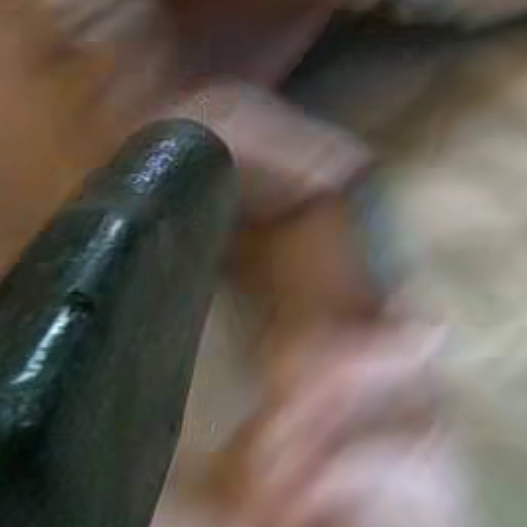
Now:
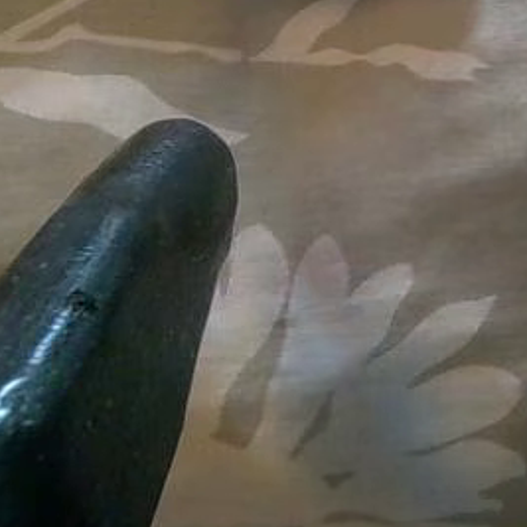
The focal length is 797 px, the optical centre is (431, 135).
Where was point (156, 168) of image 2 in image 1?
on the gripper
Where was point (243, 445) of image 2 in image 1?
out of view
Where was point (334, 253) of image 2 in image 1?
out of view
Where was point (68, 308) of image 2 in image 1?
on the gripper
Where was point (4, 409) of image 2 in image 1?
on the gripper
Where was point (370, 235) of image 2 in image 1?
out of view
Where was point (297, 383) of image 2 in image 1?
out of view
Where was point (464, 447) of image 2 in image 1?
out of view
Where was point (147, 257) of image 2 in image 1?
on the gripper
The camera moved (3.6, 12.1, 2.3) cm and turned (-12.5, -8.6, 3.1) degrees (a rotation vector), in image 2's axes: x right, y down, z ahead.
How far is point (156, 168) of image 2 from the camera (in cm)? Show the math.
Match in image 1: it moves with the camera, so can't triangulate
Depth by eye: about 8.5 cm
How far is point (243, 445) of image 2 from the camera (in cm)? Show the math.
Match in image 1: out of view, so can't triangulate
Depth by eye: about 13.4 cm
